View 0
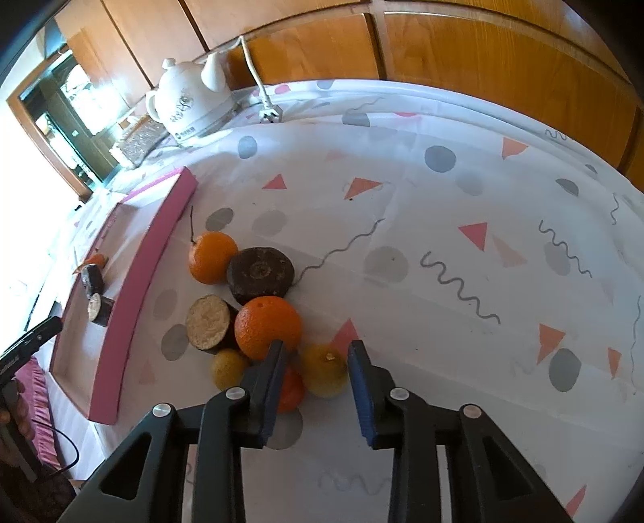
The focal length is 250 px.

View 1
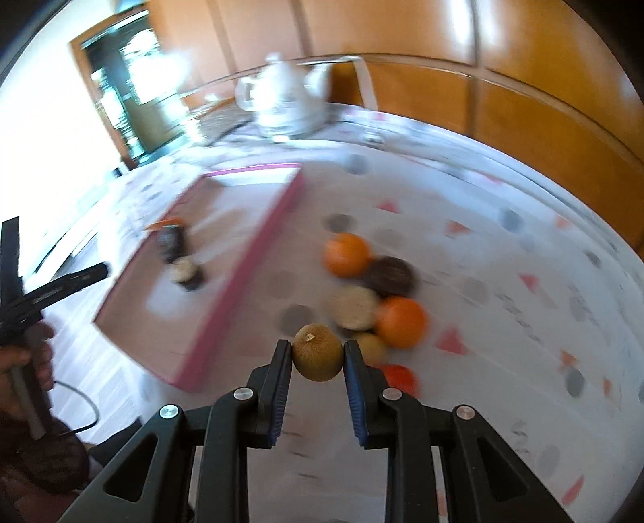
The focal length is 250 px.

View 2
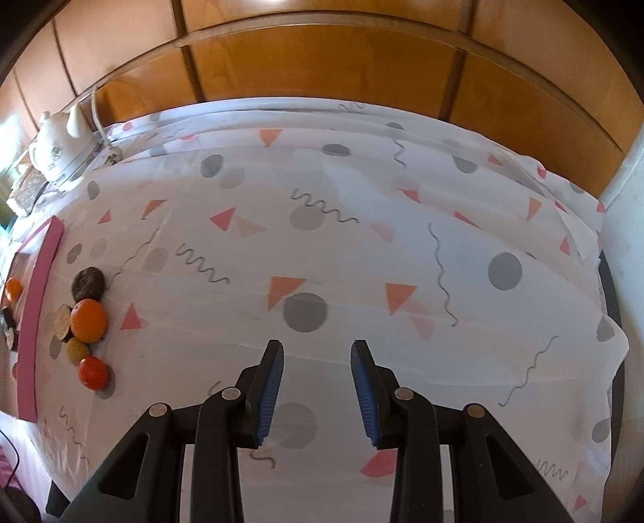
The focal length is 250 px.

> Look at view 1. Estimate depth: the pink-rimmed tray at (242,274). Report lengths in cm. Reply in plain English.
As far as I can tell, the pink-rimmed tray at (242,274) is 22.4 centimeters from the camera.
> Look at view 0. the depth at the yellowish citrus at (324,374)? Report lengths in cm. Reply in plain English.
The distance from the camera to the yellowish citrus at (324,374) is 11.7 centimeters.
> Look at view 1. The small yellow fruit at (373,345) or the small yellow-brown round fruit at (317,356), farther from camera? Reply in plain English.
Between the small yellow fruit at (373,345) and the small yellow-brown round fruit at (317,356), the greater distance from the camera belongs to the small yellow fruit.
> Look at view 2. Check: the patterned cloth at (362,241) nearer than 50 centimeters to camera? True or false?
True
